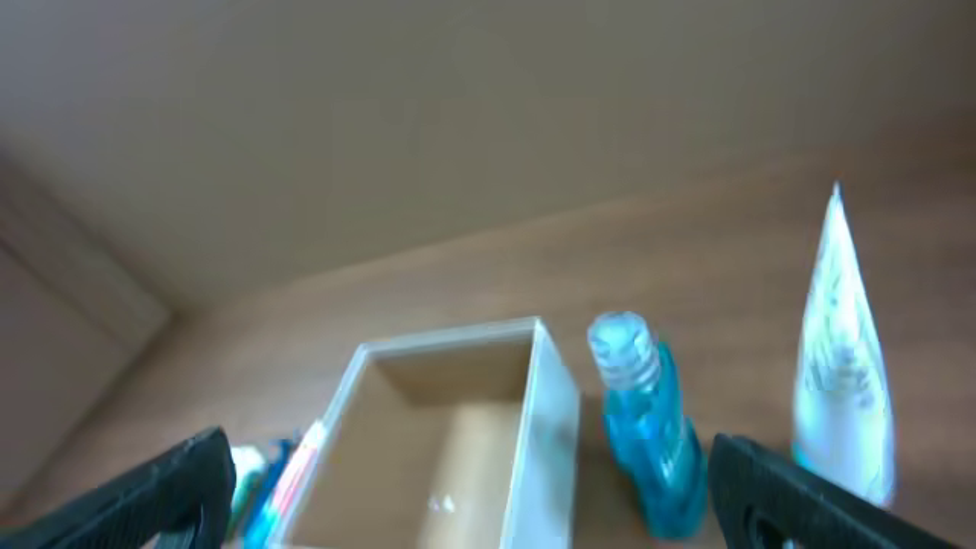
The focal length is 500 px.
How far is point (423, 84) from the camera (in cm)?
59.7
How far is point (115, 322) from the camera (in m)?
0.917
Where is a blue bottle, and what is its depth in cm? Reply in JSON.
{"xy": [651, 435], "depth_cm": 27.3}
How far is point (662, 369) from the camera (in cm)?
28.0
